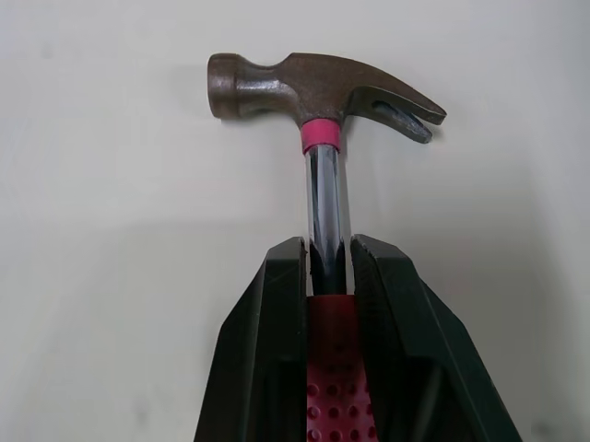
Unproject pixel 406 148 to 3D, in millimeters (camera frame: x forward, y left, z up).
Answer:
(111, -34, 22)

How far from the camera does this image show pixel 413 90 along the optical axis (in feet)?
0.344

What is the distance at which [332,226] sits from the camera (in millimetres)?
98

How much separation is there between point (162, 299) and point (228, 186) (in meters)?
0.037

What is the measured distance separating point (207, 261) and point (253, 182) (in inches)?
1.05

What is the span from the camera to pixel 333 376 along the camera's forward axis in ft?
0.273

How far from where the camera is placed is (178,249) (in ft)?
0.333

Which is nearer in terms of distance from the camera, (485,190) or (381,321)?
(381,321)

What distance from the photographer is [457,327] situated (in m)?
0.065

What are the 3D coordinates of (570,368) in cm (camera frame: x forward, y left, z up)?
(9.0, -6.9, -3.7)

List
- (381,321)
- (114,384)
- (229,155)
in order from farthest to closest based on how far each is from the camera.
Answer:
(229,155) > (114,384) > (381,321)

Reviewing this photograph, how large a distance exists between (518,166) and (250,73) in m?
0.083

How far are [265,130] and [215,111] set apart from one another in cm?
1.7

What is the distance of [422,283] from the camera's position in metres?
0.071

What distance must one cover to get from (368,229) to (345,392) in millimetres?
43

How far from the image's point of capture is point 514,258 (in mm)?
99

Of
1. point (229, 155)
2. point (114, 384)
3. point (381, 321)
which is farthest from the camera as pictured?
point (229, 155)

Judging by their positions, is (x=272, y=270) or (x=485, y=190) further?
(x=485, y=190)

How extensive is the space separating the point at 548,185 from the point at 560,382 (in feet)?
0.176

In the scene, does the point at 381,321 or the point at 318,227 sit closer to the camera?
the point at 381,321

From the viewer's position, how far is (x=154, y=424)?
88 millimetres

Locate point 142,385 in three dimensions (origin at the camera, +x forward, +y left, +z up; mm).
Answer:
(91, 39, -42)

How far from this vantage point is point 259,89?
10.3 cm
